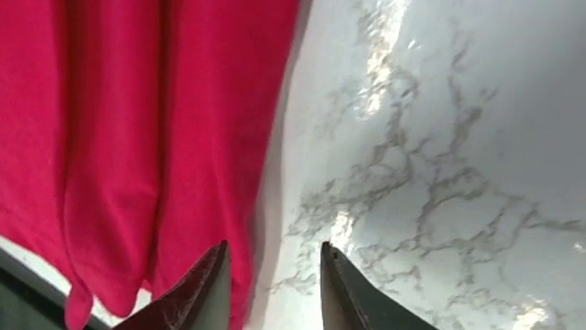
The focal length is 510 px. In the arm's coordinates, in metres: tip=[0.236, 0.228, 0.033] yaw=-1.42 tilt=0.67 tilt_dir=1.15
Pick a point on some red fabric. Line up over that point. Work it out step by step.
Red fabric: pixel (119, 4)
Spot straight below the gripper: (312, 222)
Offset right in the picture ≈ -0.053 m
Offset up in the picture ≈ 0.065 m
Picture right, in the arm's axes = (cos(yaw), sin(yaw)) = (cos(-1.42), sin(-1.42)) = (0.150, -0.989)
Picture up, in the arm's axes = (-sin(yaw), cos(yaw)) = (0.989, 0.150)
Move = offset right · picture right + offset up · picture up = -0.053 · (0.150, -0.989) + 0.065 · (0.989, 0.150) = (0.056, 0.062) m
Goal = tip + move = (0.236, 0.228) + (0.056, 0.062) = (0.292, 0.290) m
Length of the move = √(0.056² + 0.062²) = 0.084 m
Lined up to begin with (within 0.02 m)? 0.084 ≥ 0.02, so no
